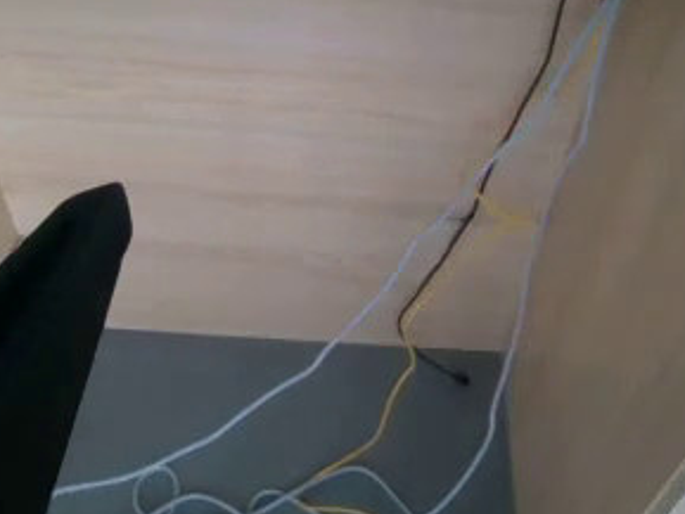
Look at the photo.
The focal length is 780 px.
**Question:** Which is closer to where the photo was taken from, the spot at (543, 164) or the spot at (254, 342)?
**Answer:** the spot at (543, 164)

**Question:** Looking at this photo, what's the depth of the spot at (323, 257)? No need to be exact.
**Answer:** 1.14 meters

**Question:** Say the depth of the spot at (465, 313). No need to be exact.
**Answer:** 1.21 meters

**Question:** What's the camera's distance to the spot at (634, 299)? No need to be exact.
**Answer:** 0.74 meters

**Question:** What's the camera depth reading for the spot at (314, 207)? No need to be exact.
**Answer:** 1.07 meters

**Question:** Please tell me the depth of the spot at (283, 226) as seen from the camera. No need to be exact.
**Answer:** 1.10 meters

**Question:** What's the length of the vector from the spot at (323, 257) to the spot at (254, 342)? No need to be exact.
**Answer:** 0.22 meters

